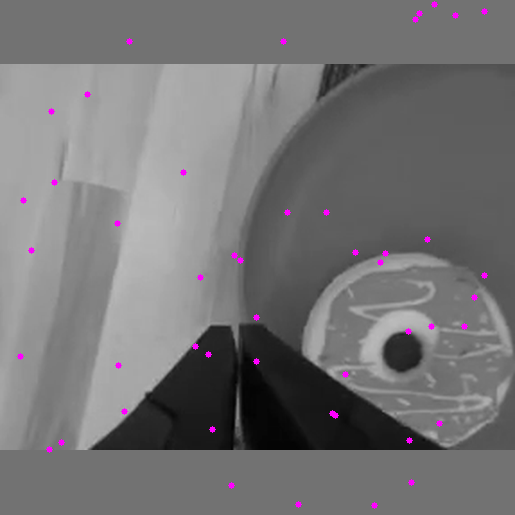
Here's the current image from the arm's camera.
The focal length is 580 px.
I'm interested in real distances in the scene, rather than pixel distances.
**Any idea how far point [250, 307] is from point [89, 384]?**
9.2 centimetres.

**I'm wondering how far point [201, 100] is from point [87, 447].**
17.7 centimetres.

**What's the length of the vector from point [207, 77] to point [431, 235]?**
12.4 centimetres.

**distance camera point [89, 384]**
27.8 centimetres.

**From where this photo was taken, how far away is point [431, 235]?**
26.4 centimetres.

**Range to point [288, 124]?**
27.0 centimetres.

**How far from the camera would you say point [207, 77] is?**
27.1 centimetres.

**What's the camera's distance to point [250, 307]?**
25.6 centimetres.

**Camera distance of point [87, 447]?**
27.9 centimetres.

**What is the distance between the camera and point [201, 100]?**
27.1 centimetres.

